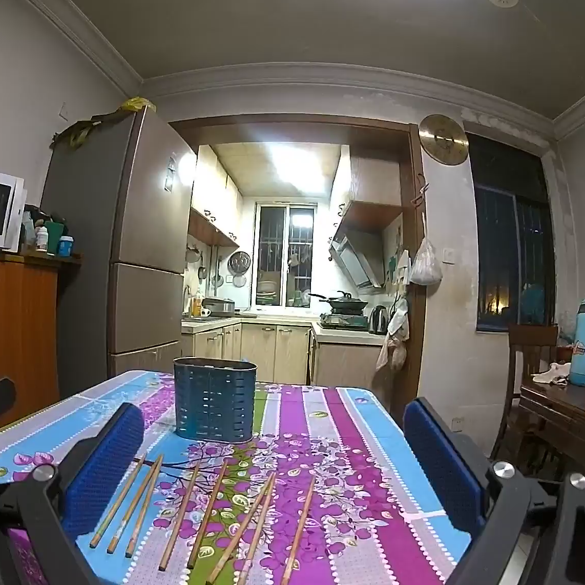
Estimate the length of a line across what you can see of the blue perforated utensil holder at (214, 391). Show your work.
True span ≈ 14.1 cm
Edges: (175, 397), (253, 402)
Span in the image = √((253 − 175)² + (402 − 397)²) = 78 px
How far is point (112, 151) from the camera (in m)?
1.069
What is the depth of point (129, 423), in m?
0.100
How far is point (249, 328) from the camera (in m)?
3.456
